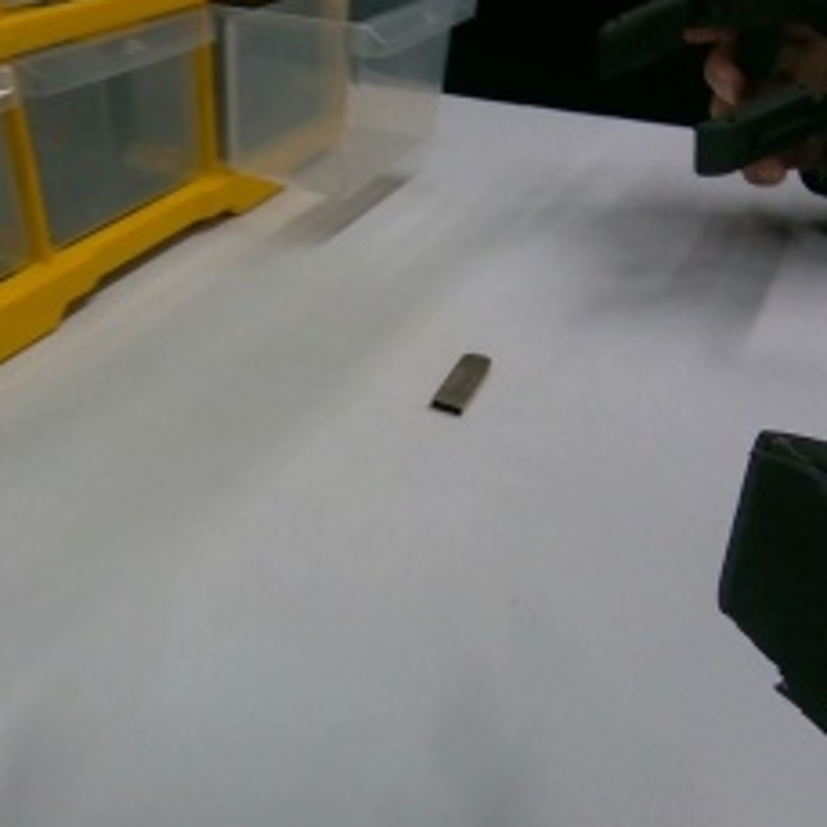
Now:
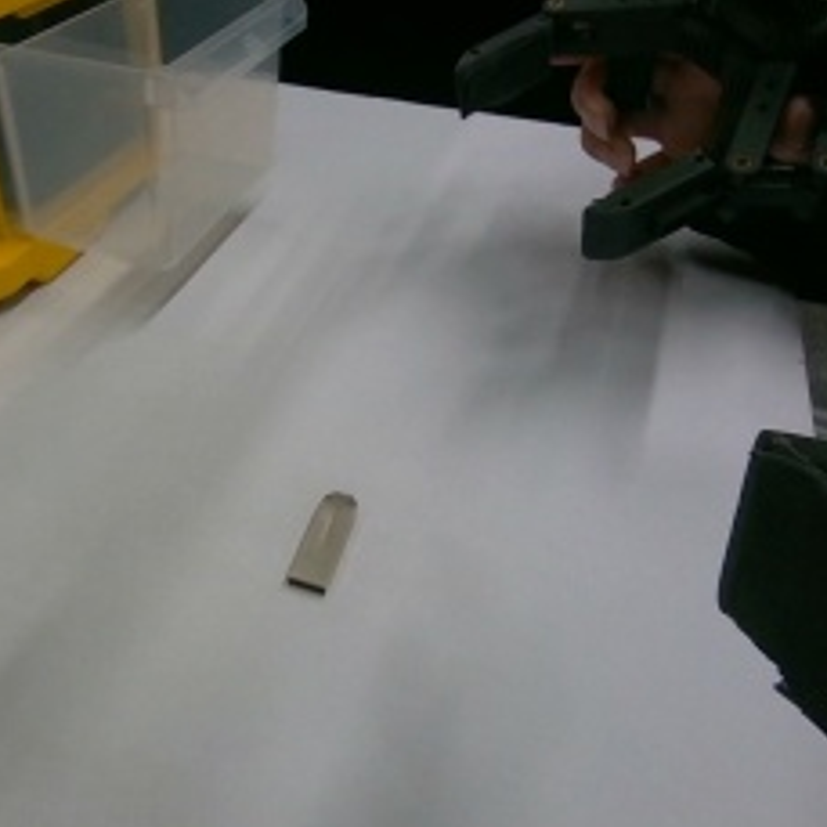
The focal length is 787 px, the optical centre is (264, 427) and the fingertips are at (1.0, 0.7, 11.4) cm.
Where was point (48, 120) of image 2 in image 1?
[263, 70]
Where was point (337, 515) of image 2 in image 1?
[474, 368]
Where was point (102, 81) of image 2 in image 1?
[312, 34]
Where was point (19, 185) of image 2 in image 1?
[231, 127]
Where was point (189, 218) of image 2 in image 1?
[362, 167]
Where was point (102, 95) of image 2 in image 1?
[310, 45]
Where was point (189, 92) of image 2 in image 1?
[377, 46]
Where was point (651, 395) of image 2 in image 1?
[758, 317]
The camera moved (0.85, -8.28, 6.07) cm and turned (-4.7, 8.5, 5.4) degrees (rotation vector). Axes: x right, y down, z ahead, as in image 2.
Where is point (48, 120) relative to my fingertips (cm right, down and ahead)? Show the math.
Same point in image 1: (263, 70)
Lens distortion: small
With the camera's turn undone = (263, 70) rotated by (4.7, -8.5, -5.4) degrees = (104, -10)
Disparity in y = -10 - 120 = -130 px
Pixels from centre = -10 - 427 = -437 px
Depth = (focal length * move down - pixels from centre * move ahead) / disparity = (787 * (-8.28) - (-437) * 6.07) / (-130) = (-6516.36 - (-2652.59)) / (-130) = -3863.77 / (-130) = 29.7 cm
Right of the camera = (x - centre x) * depth / focal length = (48 - 264) * 29.7 / 787 = -8.2 cm
Down from the camera = (y - centre y) * depth / focal length = (120 - 427) * 29.7 / 787 = -11.6 cm
From the fingertips = (right, down, depth) - fingertips = (-8.2, -11.6, 29.7) - (1.0, 0.7, 11.4) = (-9.2, -12.3, 18.3) cm
Between the fingers? no
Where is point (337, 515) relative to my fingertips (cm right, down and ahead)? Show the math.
Same point in image 1: (474, 368)
Lens distortion: small
With the camera's turn undone = (474, 368) rotated by (4.7, -8.5, -5.4) degrees = (345, 291)
Disparity in y = 291 - 515 = -224 px
Pixels from centre = 291 - 427 = -136 px
Depth = (focal length * move down - pixels from centre * move ahead) / disparity = (787 * (-8.28) - (-136) * 6.07) / (-224) = (-6516.36 - (-825.52)) / (-224) = -5690.84 / (-224) = 25.4 cm
Right of the camera = (x - centre x) * depth / focal length = (337 - 264) * 25.4 / 787 = 2.4 cm
Down from the camera = (y - centre y) * depth / focal length = (515 - 427) * 25.4 / 787 = 2.8 cm
From the fingertips = (right, down, depth) - fingertips = (2.4, 2.8, 25.4) - (1.0, 0.7, 11.4) = (1.4, 2.1, 14.0) cm
Between the fingers? no
